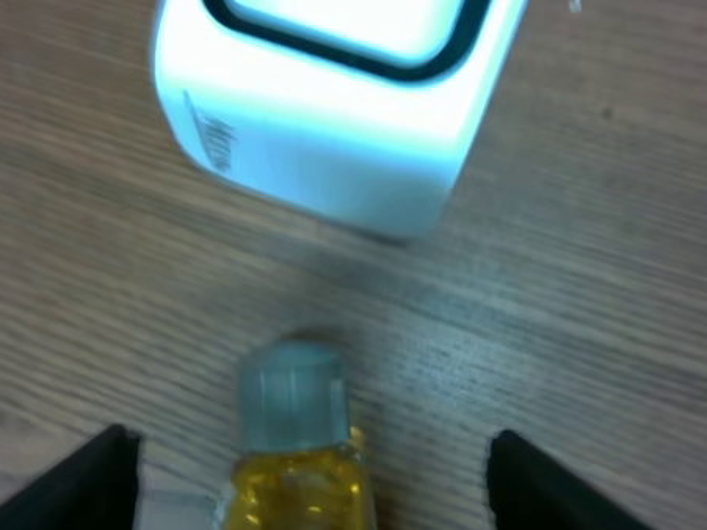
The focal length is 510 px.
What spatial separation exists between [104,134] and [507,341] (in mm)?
169

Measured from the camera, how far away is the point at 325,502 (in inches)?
6.13

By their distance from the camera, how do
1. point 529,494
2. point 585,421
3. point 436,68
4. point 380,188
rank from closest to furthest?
point 529,494
point 436,68
point 380,188
point 585,421

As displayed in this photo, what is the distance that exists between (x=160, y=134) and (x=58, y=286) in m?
0.068

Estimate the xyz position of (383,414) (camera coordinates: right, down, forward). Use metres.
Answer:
(0.010, 0.051, 0.174)

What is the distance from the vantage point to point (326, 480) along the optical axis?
0.514 feet

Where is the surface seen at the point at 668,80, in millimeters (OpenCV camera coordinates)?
(118, -69, 197)

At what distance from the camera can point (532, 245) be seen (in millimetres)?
185

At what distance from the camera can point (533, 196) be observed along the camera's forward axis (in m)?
0.188

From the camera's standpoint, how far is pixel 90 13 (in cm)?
20.1

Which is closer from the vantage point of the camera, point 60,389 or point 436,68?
point 436,68

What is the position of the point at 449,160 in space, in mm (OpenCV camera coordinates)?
(24, -26, 130)

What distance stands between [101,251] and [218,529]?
106 millimetres

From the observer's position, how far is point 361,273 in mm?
183

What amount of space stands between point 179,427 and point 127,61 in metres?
0.143

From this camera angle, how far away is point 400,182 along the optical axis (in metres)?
0.140

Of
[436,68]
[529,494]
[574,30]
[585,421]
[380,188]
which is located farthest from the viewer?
[574,30]

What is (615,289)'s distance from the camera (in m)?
0.183

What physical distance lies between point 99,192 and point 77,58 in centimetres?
5.8

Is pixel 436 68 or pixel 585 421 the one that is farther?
pixel 585 421

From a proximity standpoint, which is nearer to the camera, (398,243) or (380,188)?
(380,188)

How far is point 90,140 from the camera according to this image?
0.192 metres

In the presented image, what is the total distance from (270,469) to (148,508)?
4.8 cm
